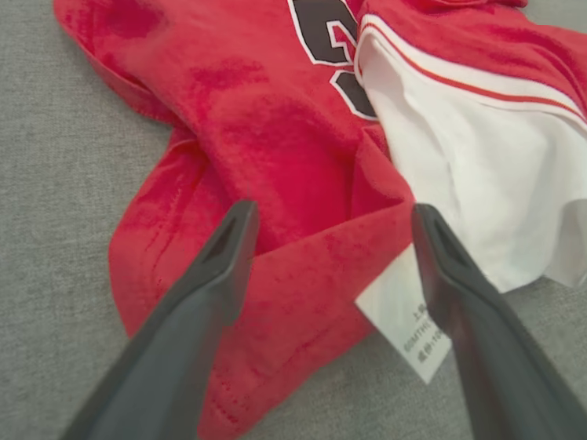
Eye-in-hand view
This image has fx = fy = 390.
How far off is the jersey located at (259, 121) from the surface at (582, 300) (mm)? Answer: Around 168 millimeters.
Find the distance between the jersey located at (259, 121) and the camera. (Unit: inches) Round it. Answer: Around 6 inches.
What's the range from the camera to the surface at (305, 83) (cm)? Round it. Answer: Around 17 centimeters.
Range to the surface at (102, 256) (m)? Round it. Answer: Around 0.14 meters.
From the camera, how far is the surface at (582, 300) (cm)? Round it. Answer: Around 17 centimeters.
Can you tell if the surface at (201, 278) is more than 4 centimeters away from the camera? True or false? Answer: True.
